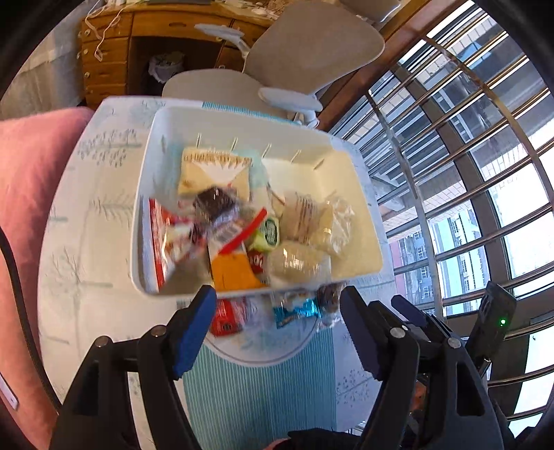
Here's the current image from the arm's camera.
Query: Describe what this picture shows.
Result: A wide-angle view from above a black gripper shows a white bin of wrapped snacks on a table, with a few more packets in front of it, an office chair and wooden desk behind, and a large window on the right.
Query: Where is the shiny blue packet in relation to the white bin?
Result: Next to it, just in front
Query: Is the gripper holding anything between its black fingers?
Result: No, nothing appears to be held
Query: which is deeper point [247, 215] or the red-and-white packet near [162, 238]
Result: point [247, 215]
